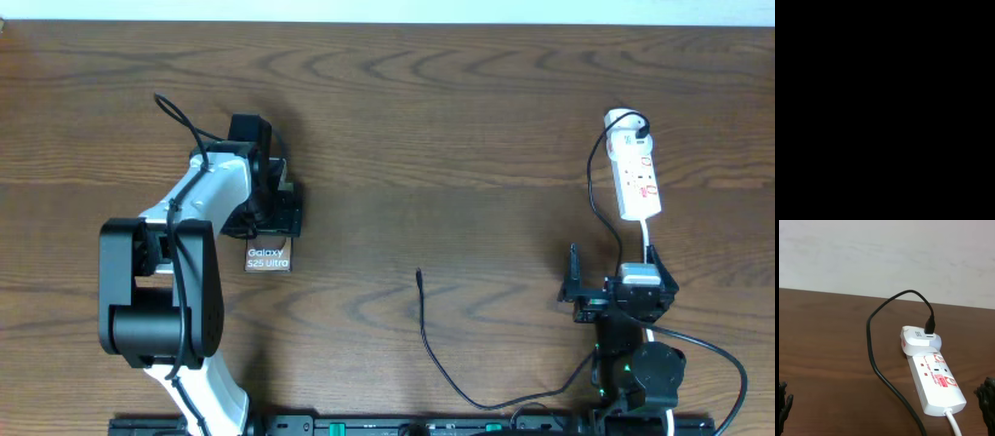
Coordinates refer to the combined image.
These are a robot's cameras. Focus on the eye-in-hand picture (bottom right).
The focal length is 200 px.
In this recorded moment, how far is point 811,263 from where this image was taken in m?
0.546

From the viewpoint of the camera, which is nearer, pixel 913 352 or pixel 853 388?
pixel 853 388

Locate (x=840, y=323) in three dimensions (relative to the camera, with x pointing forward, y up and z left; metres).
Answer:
(0.448, 0.010, 0.108)

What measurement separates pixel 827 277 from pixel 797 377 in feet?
1.177

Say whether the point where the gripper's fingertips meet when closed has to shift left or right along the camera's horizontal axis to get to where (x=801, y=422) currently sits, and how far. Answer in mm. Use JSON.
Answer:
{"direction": "left", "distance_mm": 102}

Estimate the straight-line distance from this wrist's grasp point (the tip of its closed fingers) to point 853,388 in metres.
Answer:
0.214

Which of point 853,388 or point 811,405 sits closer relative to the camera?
point 811,405

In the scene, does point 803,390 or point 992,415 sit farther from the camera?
point 803,390

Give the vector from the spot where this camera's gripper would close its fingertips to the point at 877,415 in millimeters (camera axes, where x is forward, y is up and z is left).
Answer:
(167, -84, 9)

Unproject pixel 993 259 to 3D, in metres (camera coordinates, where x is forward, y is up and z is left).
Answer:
(0.591, 0.204, -0.318)

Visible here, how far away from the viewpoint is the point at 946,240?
0.549m

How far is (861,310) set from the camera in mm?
522

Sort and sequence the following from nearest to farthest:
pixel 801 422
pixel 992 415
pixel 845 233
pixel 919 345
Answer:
pixel 992 415, pixel 801 422, pixel 919 345, pixel 845 233

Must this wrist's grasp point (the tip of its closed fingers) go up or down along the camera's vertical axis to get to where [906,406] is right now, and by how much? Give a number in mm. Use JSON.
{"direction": "down", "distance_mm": 76}

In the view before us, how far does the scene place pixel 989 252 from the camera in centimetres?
57.9

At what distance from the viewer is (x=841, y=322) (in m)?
0.452

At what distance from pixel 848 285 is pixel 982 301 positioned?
1.464 feet

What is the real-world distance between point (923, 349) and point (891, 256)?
0.329 meters

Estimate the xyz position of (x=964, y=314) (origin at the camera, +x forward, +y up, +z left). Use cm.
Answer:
(60.2, 4.1, -23.6)

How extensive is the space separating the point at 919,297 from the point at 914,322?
14.3 cm

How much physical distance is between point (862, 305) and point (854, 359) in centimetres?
23.3

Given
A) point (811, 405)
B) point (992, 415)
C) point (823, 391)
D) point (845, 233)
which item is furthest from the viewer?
point (845, 233)

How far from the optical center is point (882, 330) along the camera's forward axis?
44.7 cm

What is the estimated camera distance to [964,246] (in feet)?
1.843

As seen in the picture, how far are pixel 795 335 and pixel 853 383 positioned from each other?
170 mm

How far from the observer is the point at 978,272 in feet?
1.995

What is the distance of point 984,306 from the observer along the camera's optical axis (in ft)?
2.209
